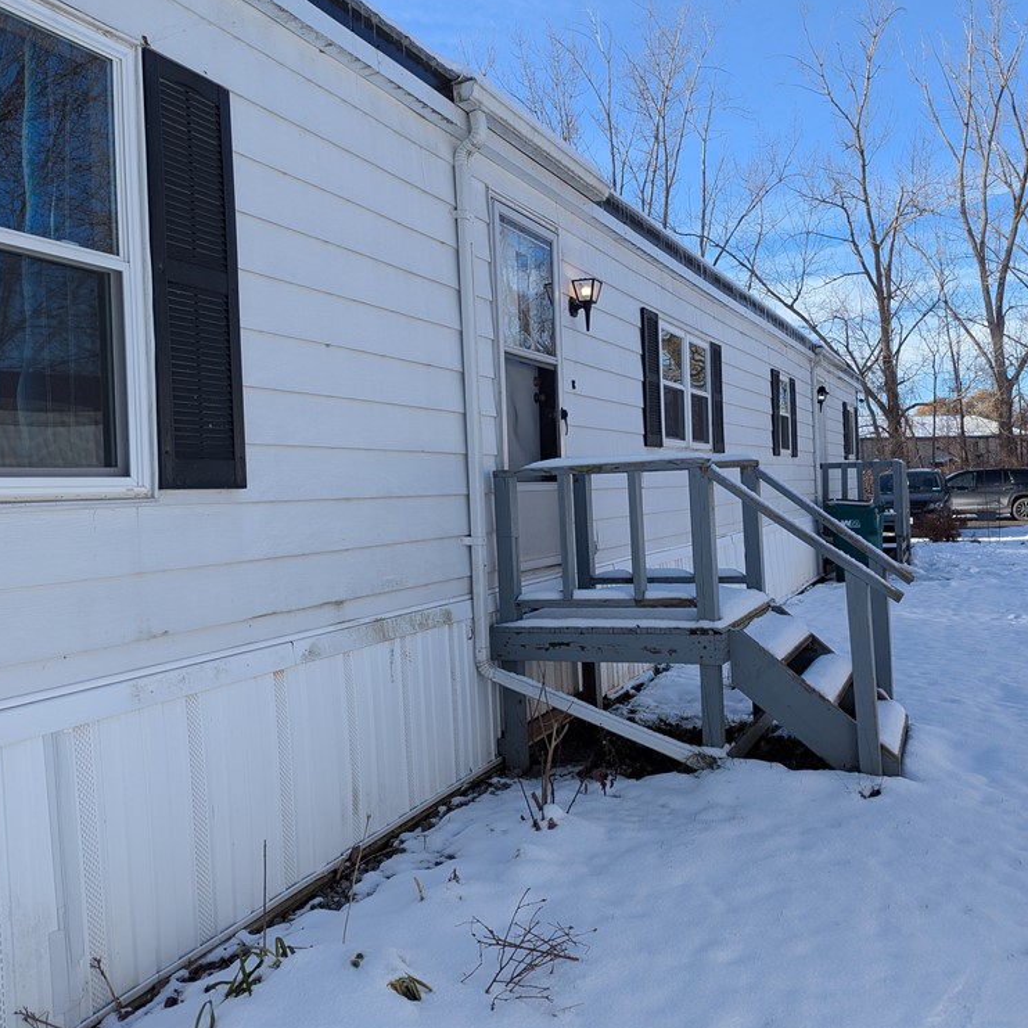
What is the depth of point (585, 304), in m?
6.046
